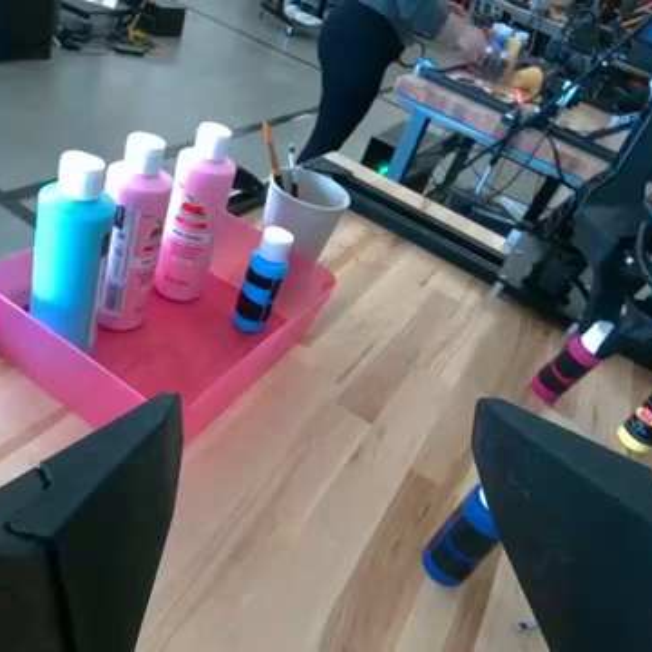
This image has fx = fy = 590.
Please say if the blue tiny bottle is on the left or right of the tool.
Left!

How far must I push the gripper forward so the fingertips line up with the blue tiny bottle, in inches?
About 15.8 inches.

